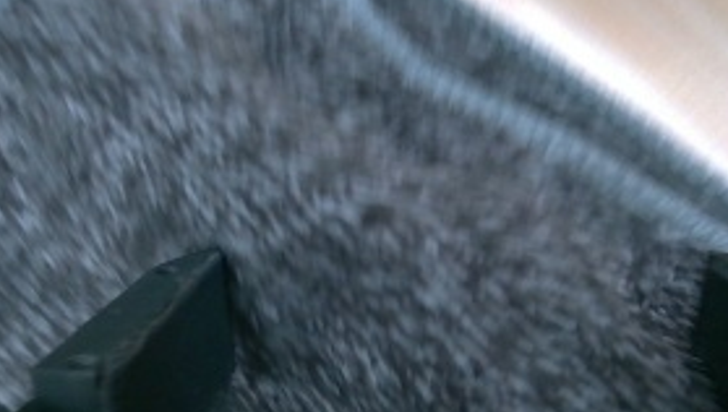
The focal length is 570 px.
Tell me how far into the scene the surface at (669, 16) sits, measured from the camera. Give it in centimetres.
13.7
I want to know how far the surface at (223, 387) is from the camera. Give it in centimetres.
8.7
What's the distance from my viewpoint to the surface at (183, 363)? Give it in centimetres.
7.6
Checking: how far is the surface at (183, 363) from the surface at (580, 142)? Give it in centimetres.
7.3
